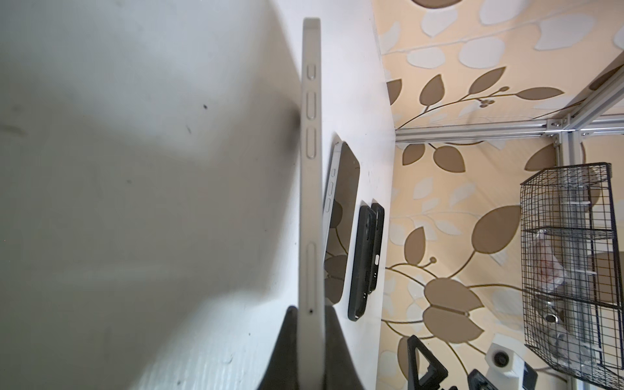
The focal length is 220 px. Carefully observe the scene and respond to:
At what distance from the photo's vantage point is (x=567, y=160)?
0.532 metres

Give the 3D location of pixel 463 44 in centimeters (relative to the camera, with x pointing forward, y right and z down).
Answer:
(39.9, 27.9, -25.9)

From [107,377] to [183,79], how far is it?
90 mm

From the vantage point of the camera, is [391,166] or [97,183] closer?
[97,183]

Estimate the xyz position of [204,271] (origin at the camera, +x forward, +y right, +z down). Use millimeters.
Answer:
(90, -44, 29)

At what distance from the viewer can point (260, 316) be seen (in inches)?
4.82

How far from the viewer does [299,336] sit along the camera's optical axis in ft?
0.201

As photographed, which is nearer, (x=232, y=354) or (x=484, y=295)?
(x=232, y=354)

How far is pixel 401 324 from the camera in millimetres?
631

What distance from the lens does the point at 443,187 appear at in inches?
25.96

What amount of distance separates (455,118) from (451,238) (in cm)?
31.9

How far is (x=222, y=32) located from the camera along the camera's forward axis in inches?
3.55

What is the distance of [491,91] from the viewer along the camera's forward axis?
497mm

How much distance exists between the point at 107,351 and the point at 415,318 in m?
0.721

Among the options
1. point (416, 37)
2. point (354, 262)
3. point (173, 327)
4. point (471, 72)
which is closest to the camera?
point (173, 327)

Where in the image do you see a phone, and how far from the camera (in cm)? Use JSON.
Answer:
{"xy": [312, 152], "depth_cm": 7.3}

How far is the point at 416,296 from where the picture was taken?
630 mm

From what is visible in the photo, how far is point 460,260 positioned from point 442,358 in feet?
0.812
